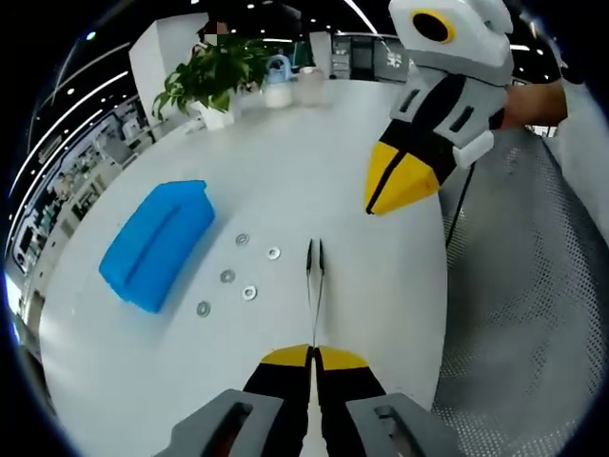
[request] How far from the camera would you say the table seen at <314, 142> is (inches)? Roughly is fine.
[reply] 14 inches, roughly.
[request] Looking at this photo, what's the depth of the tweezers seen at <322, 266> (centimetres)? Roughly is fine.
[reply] Its depth is about 19 centimetres.
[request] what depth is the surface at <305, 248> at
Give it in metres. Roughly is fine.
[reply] Depth: 0.21 metres.
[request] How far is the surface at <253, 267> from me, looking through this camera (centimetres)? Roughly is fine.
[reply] Around 20 centimetres.
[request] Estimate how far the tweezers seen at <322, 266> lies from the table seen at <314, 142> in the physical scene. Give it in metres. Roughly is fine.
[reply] Close to 0.28 metres.
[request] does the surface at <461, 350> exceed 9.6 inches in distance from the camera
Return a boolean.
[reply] False
